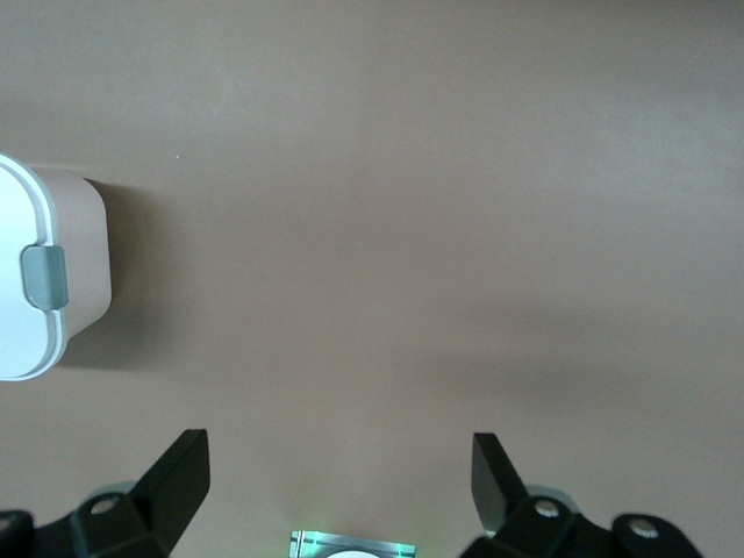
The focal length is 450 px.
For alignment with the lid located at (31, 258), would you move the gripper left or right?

left

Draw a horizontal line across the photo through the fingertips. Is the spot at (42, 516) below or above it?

below

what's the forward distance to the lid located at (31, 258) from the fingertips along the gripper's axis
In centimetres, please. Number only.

27.5

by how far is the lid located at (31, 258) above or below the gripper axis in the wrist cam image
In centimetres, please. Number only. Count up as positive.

5.0

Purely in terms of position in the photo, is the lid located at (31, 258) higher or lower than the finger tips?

higher

